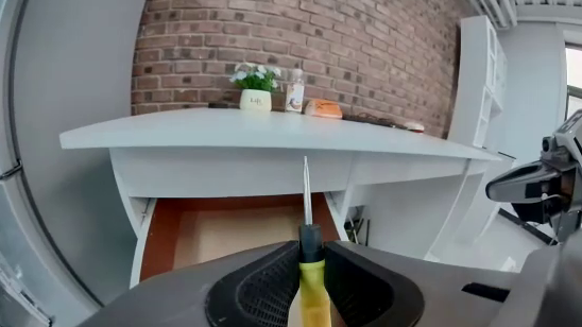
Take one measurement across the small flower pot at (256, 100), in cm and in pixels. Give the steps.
Actual size ~ 11.8 cm
Edge pixels: (240, 98), (271, 101)
Size in pixels = sqrt((271 - 240)**2 + (101 - 98)**2) = 31 px
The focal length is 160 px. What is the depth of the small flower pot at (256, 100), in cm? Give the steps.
Depth = focal length * actual size / size in pixels = 160 * 11.8 / 31 = 60.9 cm
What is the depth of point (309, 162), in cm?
20.2
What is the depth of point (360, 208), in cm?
94.6
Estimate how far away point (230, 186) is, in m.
0.18
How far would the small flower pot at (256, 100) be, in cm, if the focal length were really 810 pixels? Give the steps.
Depth = focal length * actual size / size in pixels = 810 * 11.8 / 31 = 308.3 cm
